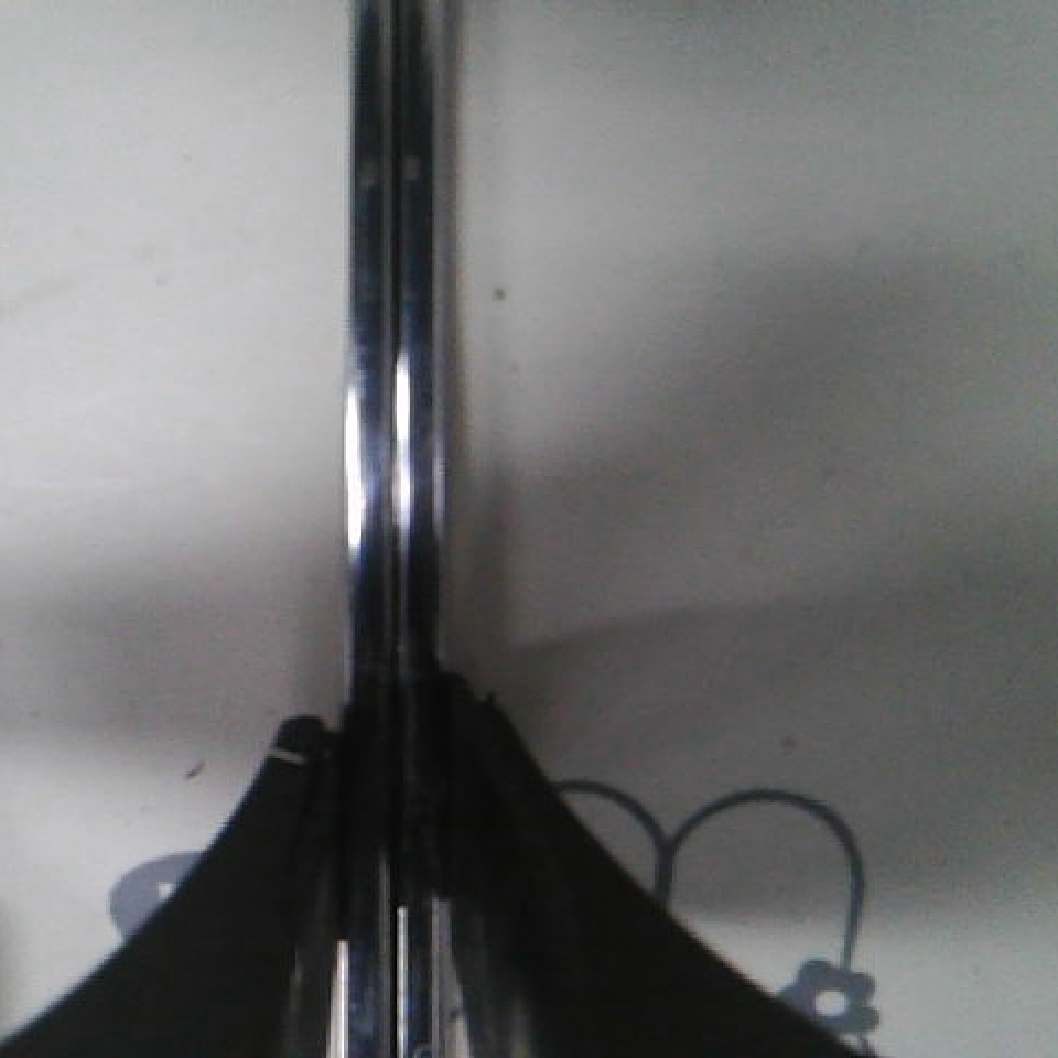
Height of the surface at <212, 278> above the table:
0.0 inches
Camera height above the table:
4.6 inches
